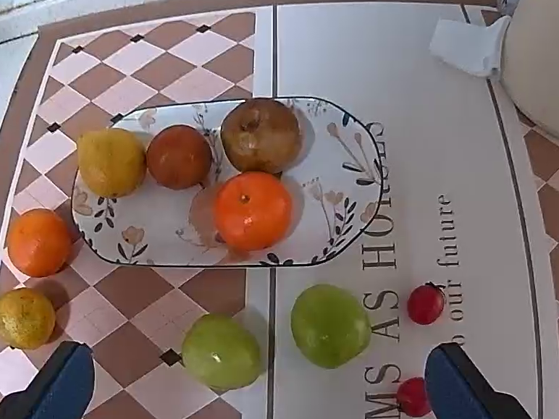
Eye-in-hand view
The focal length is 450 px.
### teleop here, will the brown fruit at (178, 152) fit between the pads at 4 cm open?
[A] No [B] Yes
A

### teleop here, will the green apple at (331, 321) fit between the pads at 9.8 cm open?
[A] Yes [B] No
A

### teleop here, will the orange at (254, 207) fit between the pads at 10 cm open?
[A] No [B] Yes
B

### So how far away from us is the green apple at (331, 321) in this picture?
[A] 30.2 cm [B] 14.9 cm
A

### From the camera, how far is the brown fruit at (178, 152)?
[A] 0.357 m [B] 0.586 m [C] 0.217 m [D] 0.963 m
A

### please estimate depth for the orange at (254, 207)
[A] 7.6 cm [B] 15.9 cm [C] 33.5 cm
C

